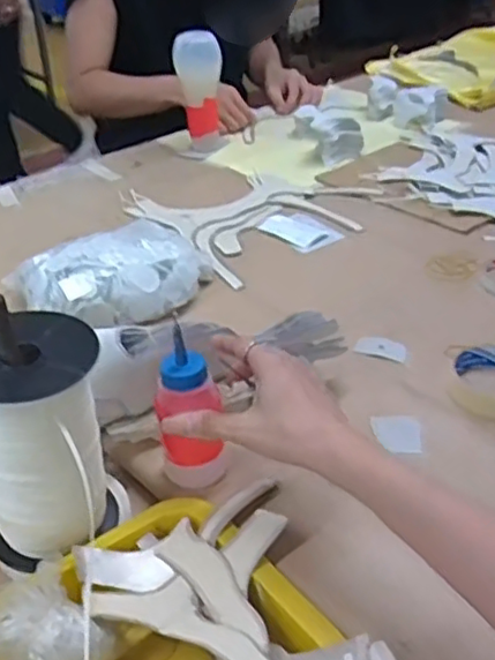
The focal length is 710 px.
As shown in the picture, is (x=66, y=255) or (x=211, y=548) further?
(x=66, y=255)

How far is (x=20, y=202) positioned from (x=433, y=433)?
0.682 meters

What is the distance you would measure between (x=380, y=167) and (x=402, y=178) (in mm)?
51

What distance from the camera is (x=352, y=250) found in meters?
0.874

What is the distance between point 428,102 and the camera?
1207mm

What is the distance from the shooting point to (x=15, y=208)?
100.5 cm

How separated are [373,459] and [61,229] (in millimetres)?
651

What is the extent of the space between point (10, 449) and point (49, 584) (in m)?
0.092

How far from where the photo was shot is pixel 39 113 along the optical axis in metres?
2.543

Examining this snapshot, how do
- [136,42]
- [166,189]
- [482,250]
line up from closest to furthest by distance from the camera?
[482,250]
[166,189]
[136,42]

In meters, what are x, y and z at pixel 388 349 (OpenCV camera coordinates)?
(0.141, 0.019, 0.708)

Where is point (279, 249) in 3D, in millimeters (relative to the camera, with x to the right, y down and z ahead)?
(40, -98, 878)

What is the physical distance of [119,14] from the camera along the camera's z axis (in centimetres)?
130.8

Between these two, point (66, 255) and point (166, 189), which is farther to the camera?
point (166, 189)

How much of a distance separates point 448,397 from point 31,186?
69.0cm

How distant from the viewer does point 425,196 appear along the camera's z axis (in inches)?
37.92

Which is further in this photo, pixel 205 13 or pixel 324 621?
pixel 205 13

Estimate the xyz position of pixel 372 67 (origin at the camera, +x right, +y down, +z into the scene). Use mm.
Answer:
(256, -538, 1482)

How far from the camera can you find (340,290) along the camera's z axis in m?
0.815

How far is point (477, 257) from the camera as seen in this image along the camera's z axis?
2.793 ft

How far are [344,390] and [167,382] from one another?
20.0cm

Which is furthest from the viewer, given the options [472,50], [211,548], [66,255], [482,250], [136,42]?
[472,50]

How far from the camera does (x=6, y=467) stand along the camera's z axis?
0.474 m
